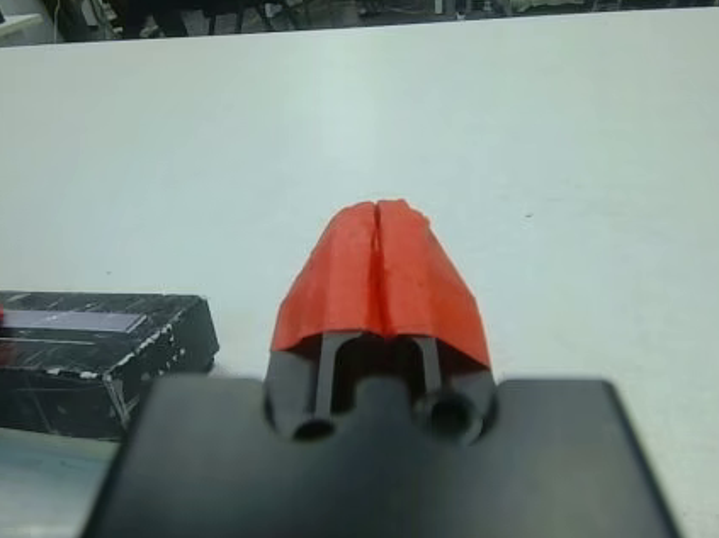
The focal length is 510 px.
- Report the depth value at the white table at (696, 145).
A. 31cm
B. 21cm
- A
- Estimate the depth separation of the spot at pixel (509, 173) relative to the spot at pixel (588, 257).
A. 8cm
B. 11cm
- A
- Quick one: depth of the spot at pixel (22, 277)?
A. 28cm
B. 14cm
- A
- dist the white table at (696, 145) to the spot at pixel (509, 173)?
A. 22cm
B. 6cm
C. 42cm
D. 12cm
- D
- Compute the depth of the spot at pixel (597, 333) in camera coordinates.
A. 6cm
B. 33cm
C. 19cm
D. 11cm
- C
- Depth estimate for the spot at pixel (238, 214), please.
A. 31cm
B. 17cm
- A
